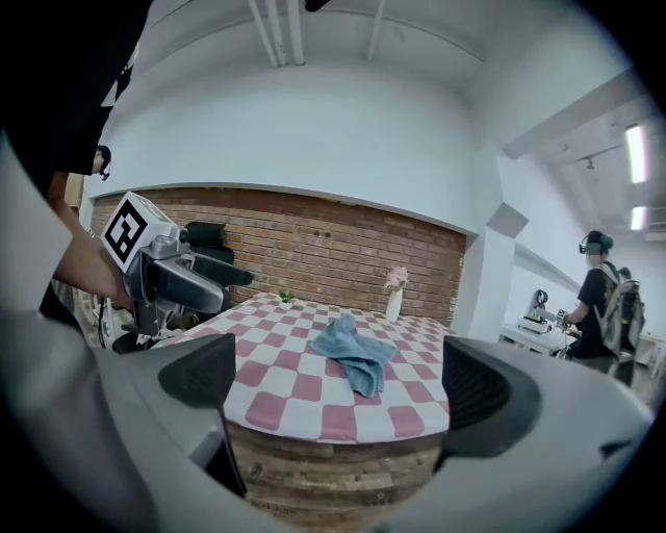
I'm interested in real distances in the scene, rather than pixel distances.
For the log: distance between the spot at 360,169 and the spot at 329,282?
Answer:
Approximately 74.2 cm.
How far is the spot at 415,168 located from the spot at 363,283?
Answer:
Approximately 85.2 cm.
What's the depth to the spot at 283,189?
Answer:
90.7 cm.
How far is the spot at 283,189 to the spot at 383,192?
Answer:
61.5 cm or so.
